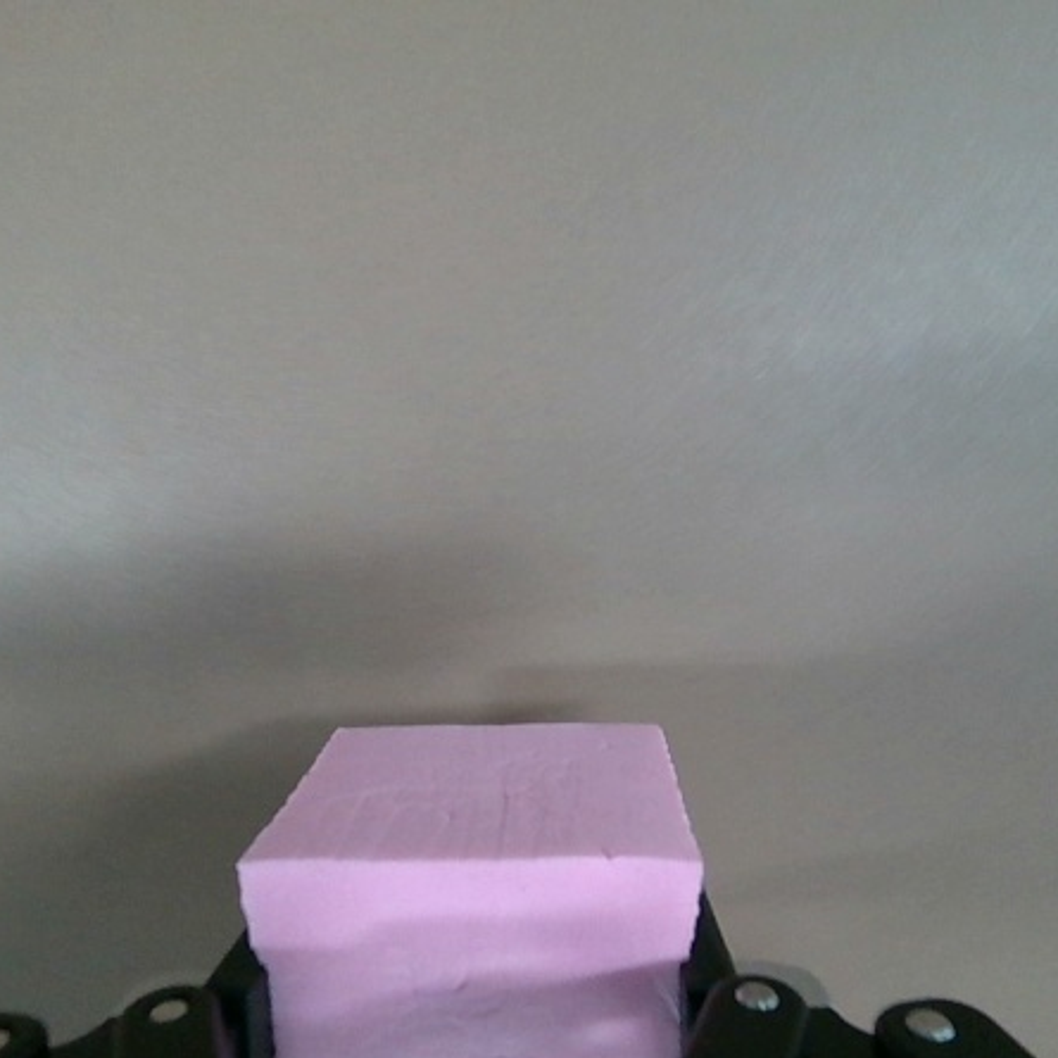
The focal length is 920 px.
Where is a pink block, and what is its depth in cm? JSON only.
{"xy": [474, 892], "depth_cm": 12.0}
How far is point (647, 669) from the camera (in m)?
0.228
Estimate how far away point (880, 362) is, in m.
0.219
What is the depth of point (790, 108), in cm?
21.3
